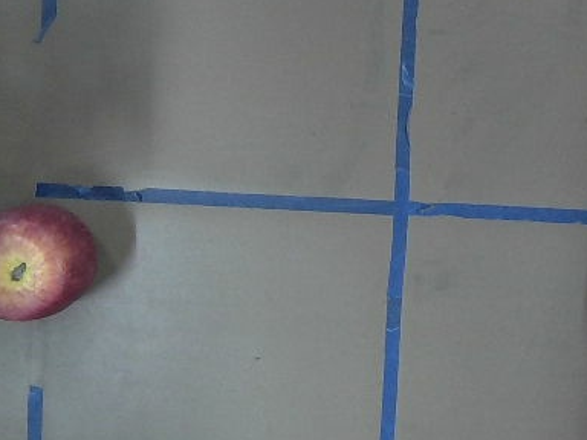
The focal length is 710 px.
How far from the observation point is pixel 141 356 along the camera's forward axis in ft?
1.64

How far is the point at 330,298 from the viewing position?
1.607 ft

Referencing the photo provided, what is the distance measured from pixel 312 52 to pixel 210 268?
16.3 cm

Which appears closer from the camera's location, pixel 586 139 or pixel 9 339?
pixel 586 139

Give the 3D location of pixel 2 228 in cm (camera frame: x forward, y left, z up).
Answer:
(43.7, 17.3, -0.5)

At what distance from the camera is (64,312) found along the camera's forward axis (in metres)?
0.50

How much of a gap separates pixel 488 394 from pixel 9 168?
1.196 feet

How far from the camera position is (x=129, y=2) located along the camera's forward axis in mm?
490

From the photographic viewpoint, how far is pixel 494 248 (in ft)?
1.58

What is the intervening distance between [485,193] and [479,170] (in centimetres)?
1.6

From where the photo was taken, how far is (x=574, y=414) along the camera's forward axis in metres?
0.48

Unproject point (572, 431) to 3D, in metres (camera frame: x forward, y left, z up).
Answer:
(0.484, -0.195, -0.149)

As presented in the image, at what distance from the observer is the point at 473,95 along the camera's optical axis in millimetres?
478

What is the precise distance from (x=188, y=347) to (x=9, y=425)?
0.451 feet

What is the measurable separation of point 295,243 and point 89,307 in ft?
0.49

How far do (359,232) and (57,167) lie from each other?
0.693ft

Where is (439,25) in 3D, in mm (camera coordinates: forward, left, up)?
(477, -98, 131)

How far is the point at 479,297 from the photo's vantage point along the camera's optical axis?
1.587 feet

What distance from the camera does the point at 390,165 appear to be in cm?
48.3
